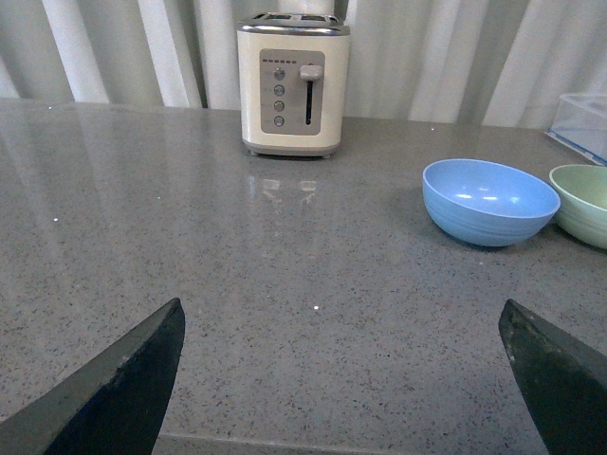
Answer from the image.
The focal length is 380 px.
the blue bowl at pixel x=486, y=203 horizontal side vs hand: right
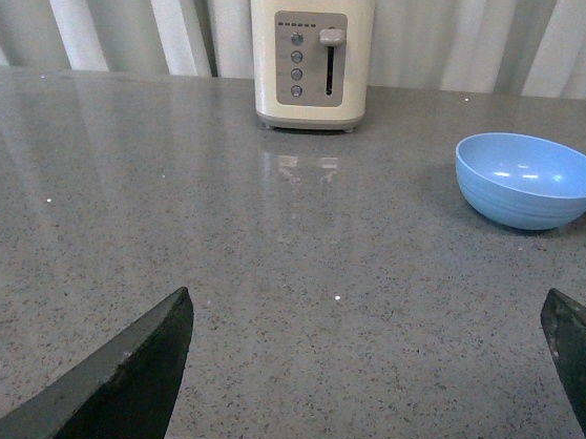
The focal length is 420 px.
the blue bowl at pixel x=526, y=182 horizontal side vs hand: right
